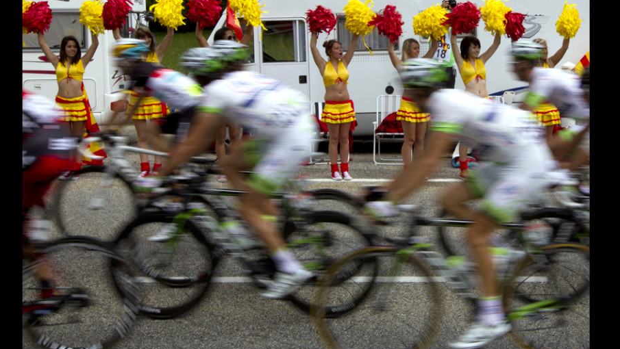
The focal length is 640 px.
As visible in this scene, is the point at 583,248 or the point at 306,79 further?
the point at 306,79

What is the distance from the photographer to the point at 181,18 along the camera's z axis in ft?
28.0

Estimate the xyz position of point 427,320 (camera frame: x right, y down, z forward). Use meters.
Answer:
(0.66, 0.83, 3.63)

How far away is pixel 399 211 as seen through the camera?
3.57 meters

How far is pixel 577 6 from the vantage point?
1100 centimetres

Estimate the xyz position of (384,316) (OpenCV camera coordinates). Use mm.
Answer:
(439, 836, 3763)

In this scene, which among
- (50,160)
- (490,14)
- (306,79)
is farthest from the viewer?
(306,79)

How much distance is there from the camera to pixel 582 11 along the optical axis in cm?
1104

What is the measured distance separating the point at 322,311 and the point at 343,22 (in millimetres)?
8227

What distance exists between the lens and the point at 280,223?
432 centimetres

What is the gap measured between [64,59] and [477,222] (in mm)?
6867

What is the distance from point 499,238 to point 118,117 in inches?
126

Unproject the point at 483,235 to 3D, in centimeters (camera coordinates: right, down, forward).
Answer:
(97, 34, 359)

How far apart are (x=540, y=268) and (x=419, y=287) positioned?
2.44ft

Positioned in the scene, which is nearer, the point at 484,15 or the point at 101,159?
the point at 101,159

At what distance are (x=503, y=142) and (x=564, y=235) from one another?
989mm

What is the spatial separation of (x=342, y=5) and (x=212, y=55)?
7265 millimetres

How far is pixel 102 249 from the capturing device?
369 cm

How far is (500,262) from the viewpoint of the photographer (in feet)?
11.9

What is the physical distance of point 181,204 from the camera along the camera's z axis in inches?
161

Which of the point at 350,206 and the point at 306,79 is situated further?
the point at 306,79

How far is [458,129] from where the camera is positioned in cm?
349

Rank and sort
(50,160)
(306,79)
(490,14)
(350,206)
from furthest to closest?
(306,79), (490,14), (350,206), (50,160)
